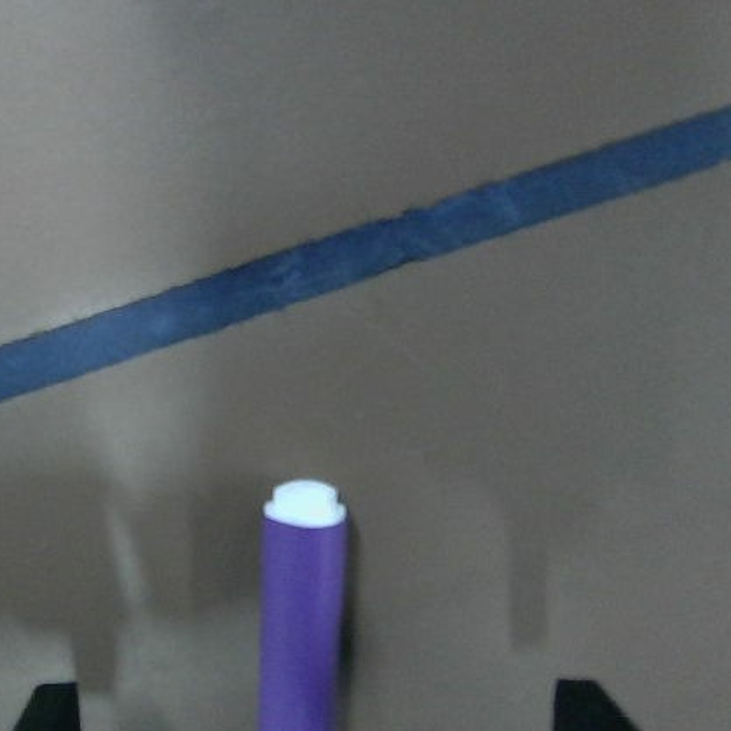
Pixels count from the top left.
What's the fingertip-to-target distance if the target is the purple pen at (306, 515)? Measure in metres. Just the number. 0.039
